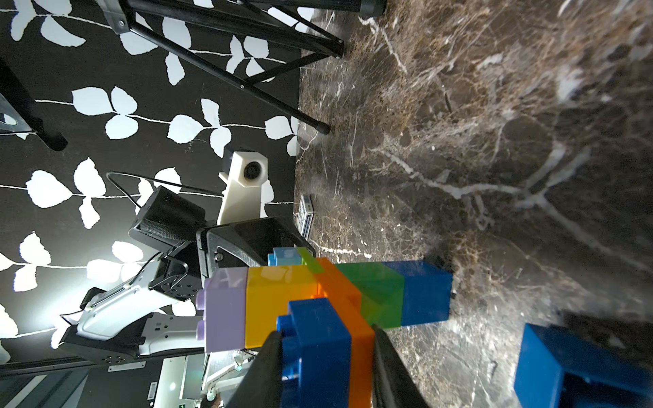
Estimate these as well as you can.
Forward gap along the gripper's pointing direction between gripper tips and the yellow brick located at (277, 285)?
[A] 3.0 cm [B] 4.9 cm [C] 7.8 cm
=> [A] 3.0 cm
So is the yellow brick located at (277, 285) left of the fingers, or right of them?
[A] left [B] right
=> [A] left
Which way, and how far, should the hand shift sideways to be centered on the blue lego brick located at (316, 342)? Measure in centimeters.
=> left 0.3 cm
